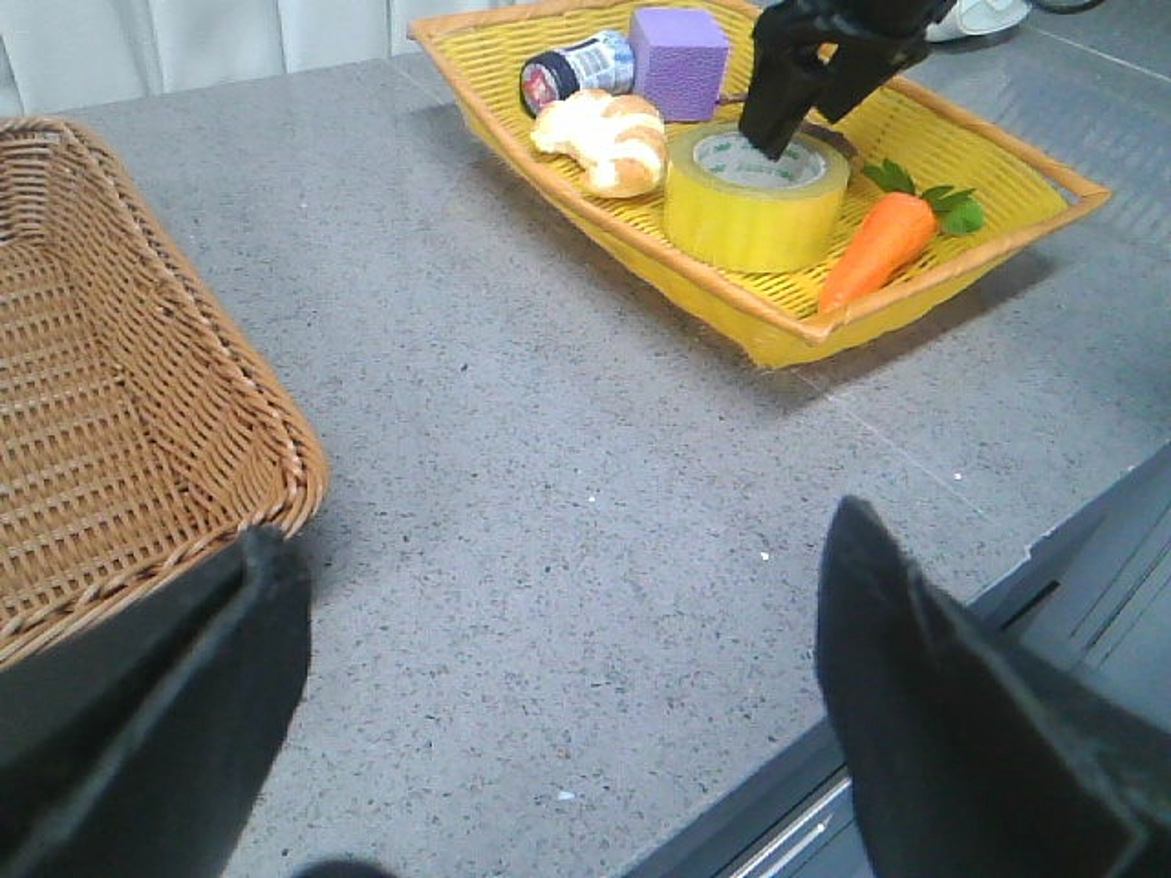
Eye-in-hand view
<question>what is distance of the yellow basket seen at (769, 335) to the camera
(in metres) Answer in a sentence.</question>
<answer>The distance from the camera to the yellow basket seen at (769, 335) is 0.447 metres.</answer>
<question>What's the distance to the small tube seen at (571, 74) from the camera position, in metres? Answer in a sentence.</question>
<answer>Looking through the camera, the small tube seen at (571, 74) is about 0.644 metres away.</answer>
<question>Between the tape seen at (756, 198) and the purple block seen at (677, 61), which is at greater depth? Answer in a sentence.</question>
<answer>Of the tape seen at (756, 198) and the purple block seen at (677, 61), the one farther from the camera is the purple block.</answer>
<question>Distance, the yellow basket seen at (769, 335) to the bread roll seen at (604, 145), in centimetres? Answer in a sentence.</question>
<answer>The distance of the yellow basket seen at (769, 335) from the bread roll seen at (604, 145) is about 20.3 centimetres.</answer>
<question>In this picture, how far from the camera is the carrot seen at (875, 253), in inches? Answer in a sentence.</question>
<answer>From the lens, the carrot seen at (875, 253) is about 20.3 inches away.</answer>
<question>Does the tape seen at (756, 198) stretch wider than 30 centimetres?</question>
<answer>No</answer>
